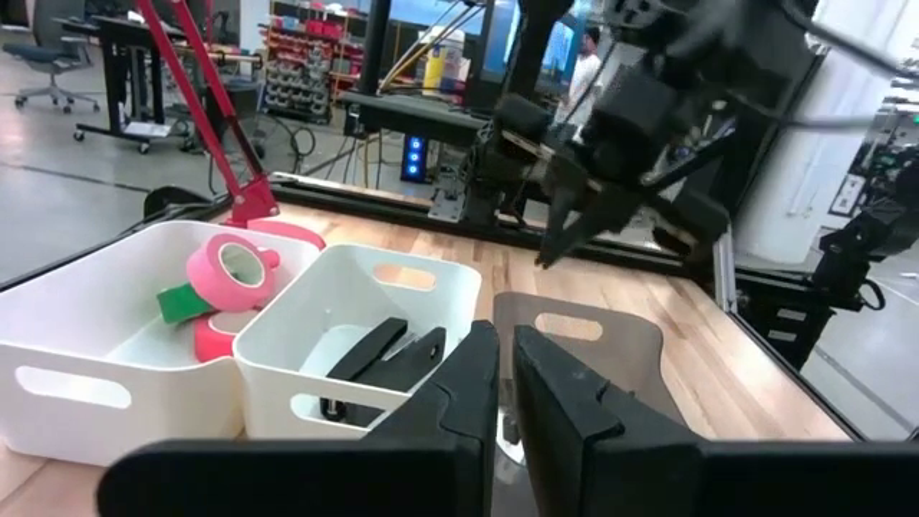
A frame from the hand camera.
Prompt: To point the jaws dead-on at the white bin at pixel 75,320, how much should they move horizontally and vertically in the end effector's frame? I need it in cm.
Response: 27.4 centimetres left / 8.8 centimetres down

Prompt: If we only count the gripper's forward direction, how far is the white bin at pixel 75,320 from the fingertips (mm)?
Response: 181 millimetres

